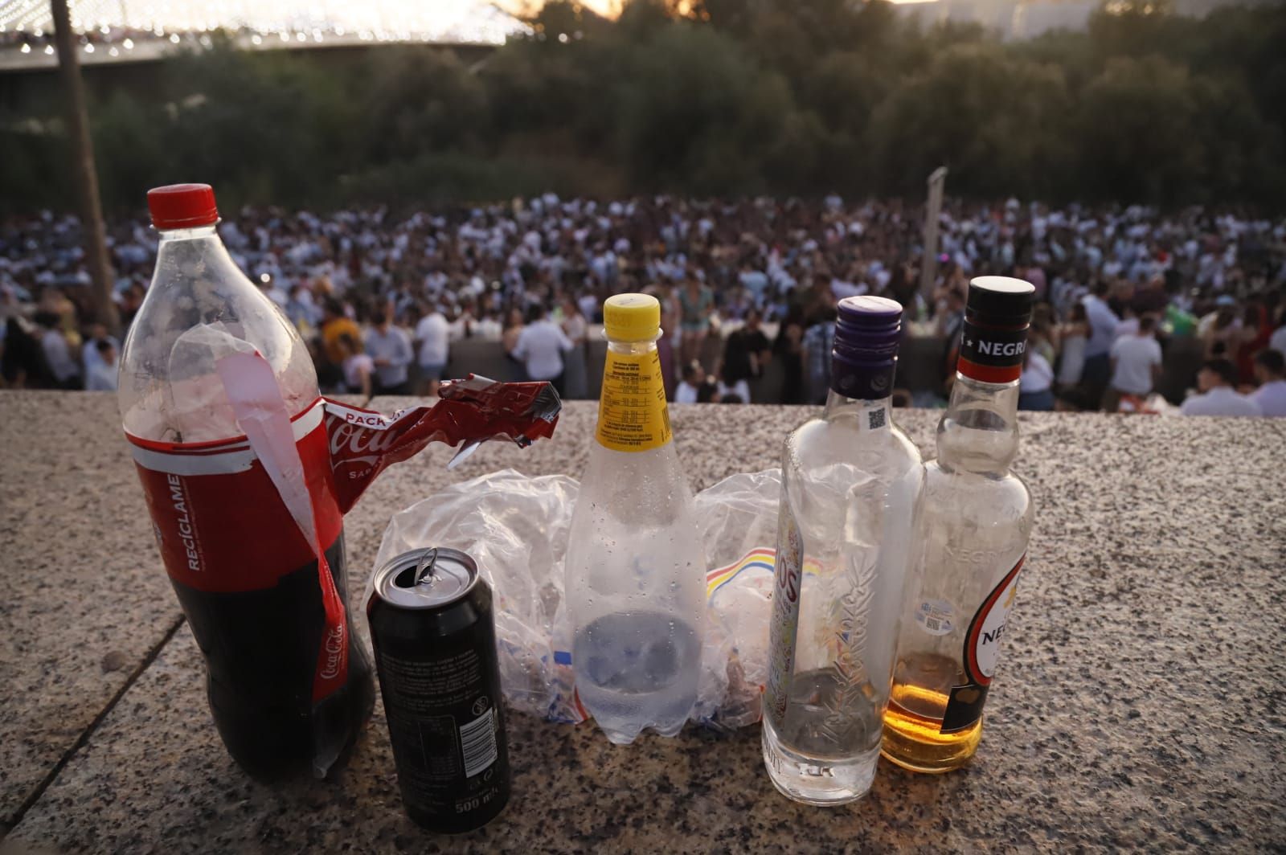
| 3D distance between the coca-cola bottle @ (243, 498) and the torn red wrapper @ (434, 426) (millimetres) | 105 |
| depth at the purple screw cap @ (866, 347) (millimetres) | 482 |
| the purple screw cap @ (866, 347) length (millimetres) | 50 |
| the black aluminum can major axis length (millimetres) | 150 |
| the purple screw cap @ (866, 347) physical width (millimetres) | 31 |
